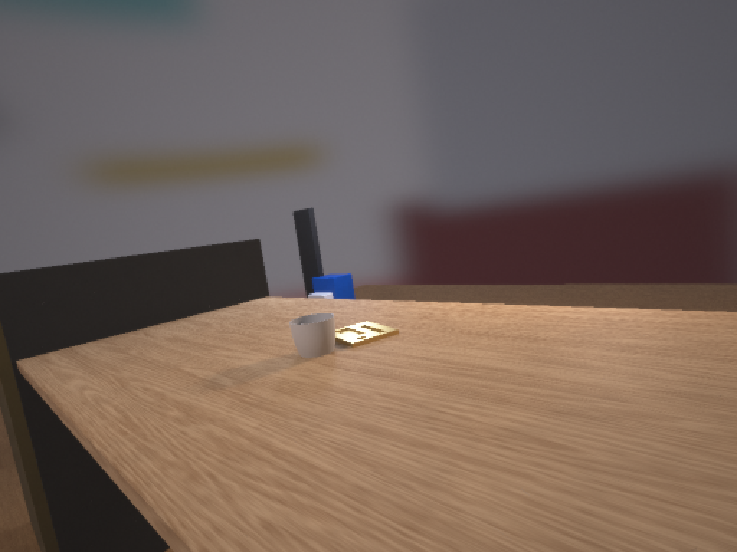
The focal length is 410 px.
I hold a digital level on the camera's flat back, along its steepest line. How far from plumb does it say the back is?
about 7°
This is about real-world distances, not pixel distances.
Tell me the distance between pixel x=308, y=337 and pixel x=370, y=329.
about 7.5 inches
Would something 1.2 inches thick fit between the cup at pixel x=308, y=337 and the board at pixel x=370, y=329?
no
